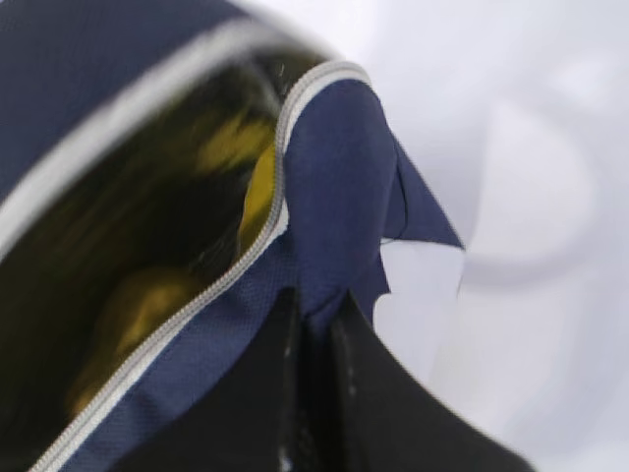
In camera coordinates, point (497, 422) has a depth of 306 mm.
distance from point (558, 88) to point (586, 418) is roughly 214 mm
From the look of it, point (558, 88) is 334 mm from the camera.
Relative to point (267, 369), point (586, 418) is further back by 216 mm.
Point (497, 422) lies at a distance from point (605, 408) of about 64 mm.
The 3D distance between point (533, 411) and point (267, 369) comes to 281 mm.
The distance from the camera to point (605, 408) is 296 mm.
